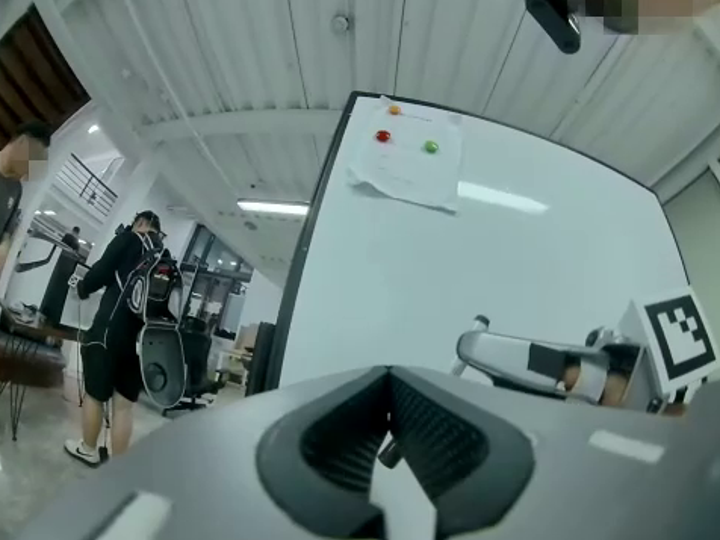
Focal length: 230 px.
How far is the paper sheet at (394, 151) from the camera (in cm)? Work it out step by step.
True size: about 19.6 cm
Endpoints: (360, 143), (459, 167)
Apparent size = sqrt((459 - 360)^2 + (167 - 143)^2) = 102 px
Depth = focal length * true size / apparent size = 230 * 19.6 / 102 = 44.2 cm
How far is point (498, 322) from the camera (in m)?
0.31
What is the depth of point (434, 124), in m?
0.46
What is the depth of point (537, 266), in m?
0.35
